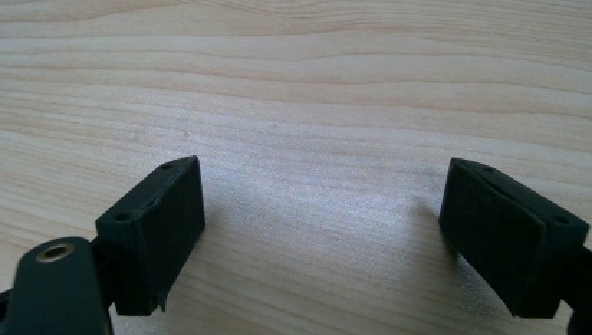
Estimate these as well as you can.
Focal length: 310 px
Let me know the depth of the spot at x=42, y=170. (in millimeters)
110 mm.

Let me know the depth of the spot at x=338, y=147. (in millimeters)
115 mm.

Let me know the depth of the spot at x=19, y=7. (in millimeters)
150 mm.

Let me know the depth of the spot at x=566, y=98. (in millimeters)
126 mm.

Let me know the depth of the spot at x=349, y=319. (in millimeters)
89 mm.

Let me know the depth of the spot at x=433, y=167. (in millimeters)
111 mm.

